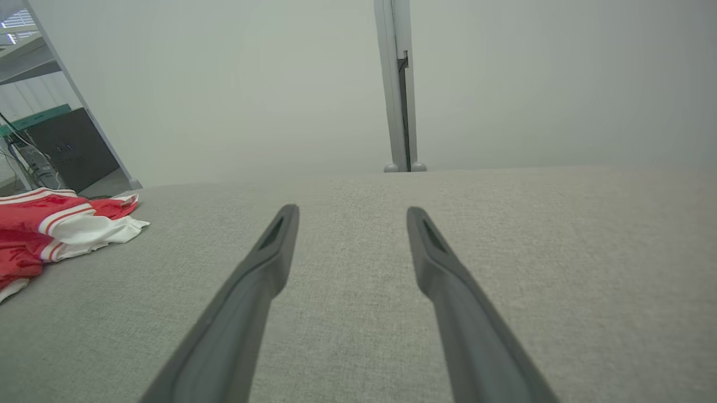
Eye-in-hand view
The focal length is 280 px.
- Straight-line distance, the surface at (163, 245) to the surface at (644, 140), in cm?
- Estimated: 86.9 cm.
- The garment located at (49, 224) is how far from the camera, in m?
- Around 0.323 m.
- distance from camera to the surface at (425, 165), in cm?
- The surface at (425, 165) sits about 70.3 cm away.
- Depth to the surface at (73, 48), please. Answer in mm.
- Approximately 757 mm.
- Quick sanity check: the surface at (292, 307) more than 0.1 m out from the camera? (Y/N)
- Y
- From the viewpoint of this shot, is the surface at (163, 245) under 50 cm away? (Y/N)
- Y
